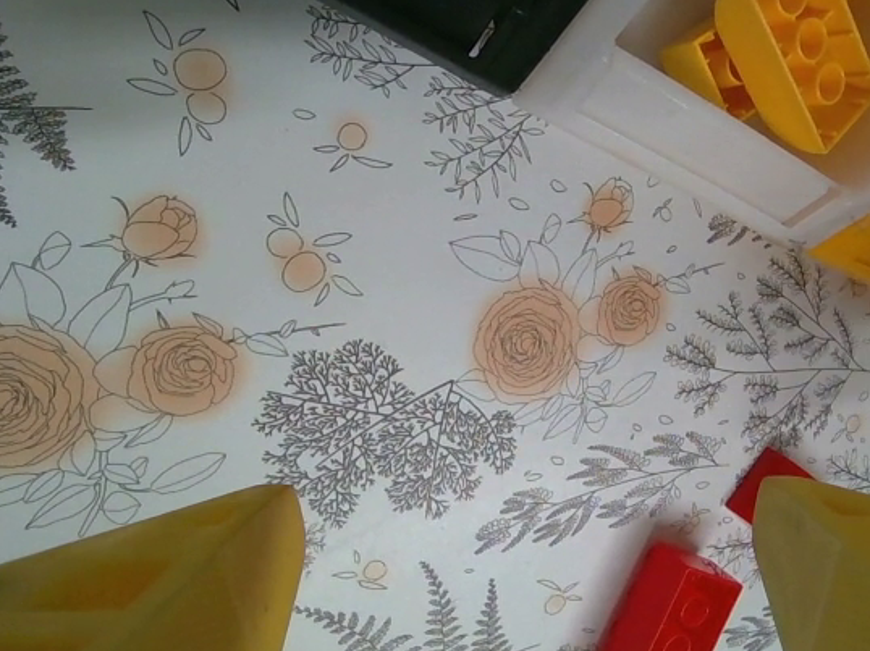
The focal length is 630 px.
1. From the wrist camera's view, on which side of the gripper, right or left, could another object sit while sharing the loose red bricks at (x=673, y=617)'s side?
right
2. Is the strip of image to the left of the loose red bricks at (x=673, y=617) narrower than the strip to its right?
no
